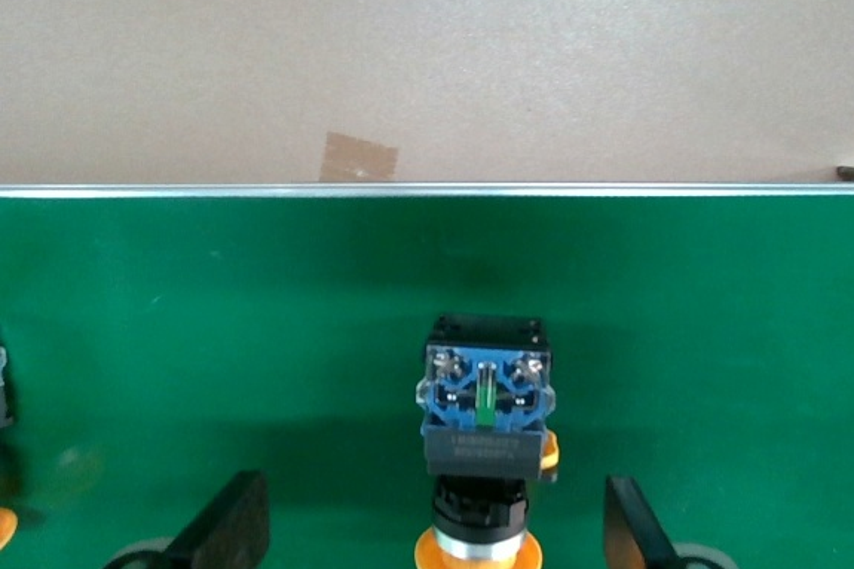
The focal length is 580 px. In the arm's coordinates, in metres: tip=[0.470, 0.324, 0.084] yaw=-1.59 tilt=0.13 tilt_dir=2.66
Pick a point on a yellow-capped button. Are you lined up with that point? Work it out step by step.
Yellow-capped button: pixel (483, 441)
Going straight down, the gripper lands at: (441, 489)
Error right in the picture: about 0.013 m
Error up in the picture: about 0.022 m
Picture right, in the arm's axes = (cos(yaw), sin(yaw)) = (cos(-1.59), sin(-1.59)) = (-0.019, -1.000)
Picture up, in the arm's axes = (-sin(yaw), cos(yaw)) = (1.000, -0.019)
Move = error right * picture right + error up * picture up = 0.013 * (-0.019, -1.000) + 0.022 * (1.000, -0.019) = (0.022, -0.013) m
New position = tip + move = (0.470, 0.324) + (0.022, -0.013) = (0.492, 0.311) m
Distance to move = sqrt(0.022^2 + (-0.013)^2) = 0.026 m
Lined up (within 0.02 m)? 0.026 >= 0.02, so no
